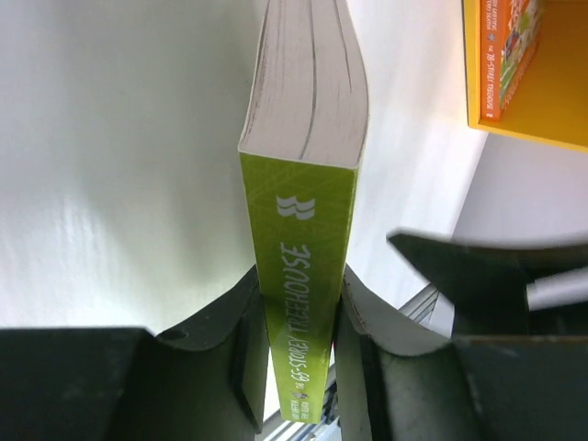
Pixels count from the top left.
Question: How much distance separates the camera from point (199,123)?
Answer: The depth is 17.5 cm.

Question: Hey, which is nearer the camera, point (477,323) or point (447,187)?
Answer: Point (477,323) is the nearer one.

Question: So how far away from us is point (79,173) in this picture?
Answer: 14.1 cm or so.

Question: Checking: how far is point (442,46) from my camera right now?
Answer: 34.9 cm from the camera.

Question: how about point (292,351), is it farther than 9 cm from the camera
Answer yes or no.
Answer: Yes

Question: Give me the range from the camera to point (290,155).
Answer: It's roughly 6.7 cm from the lens.

